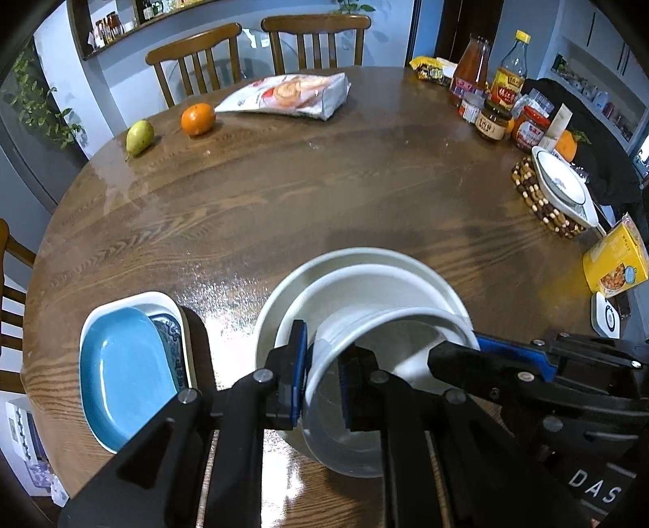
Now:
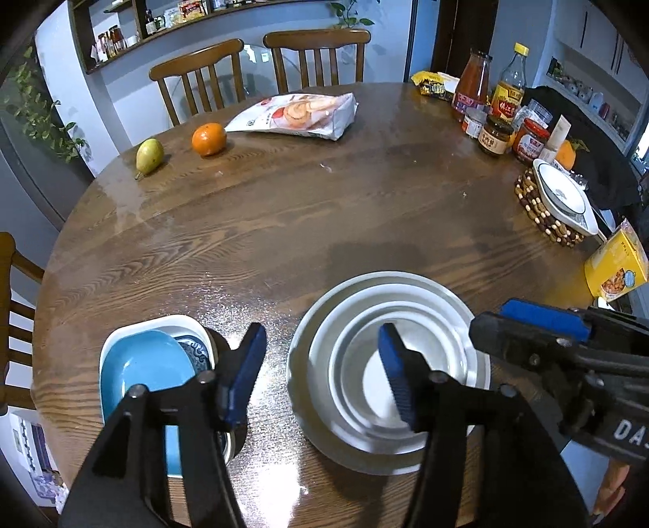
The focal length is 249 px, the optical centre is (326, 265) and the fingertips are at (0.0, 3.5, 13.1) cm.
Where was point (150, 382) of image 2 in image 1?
[127, 361]
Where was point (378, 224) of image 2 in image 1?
[363, 203]
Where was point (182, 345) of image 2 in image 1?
[156, 323]
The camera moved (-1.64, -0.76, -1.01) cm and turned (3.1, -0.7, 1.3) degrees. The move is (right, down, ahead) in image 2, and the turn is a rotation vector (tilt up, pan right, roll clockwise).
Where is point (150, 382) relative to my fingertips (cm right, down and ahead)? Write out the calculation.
Same point in image 1: (127, 361)
Lens distortion: too large to triangulate
Estimated depth ≈ 17.1 cm
Right of the camera ≈ -16.5 cm
Down from the camera ≈ 10.9 cm
From the fingertips = (right, down, depth) − fingertips = (-16.5, 10.9, 17.1) − (0.0, 3.5, 13.1) = (-16.5, 7.4, 4.0) cm
Would the fingertips close on that exact spot? no
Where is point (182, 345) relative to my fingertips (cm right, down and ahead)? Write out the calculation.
Same point in image 1: (156, 323)
Lens distortion: too large to triangulate
Estimated depth ≈ 19.5 cm
Right of the camera ≈ -13.3 cm
Down from the camera ≈ 7.4 cm
From the fingertips = (right, down, depth) − fingertips = (-13.3, 7.4, 19.5) − (0.0, 3.5, 13.1) = (-13.3, 3.9, 6.4) cm
Would the fingertips close on that exact spot? no
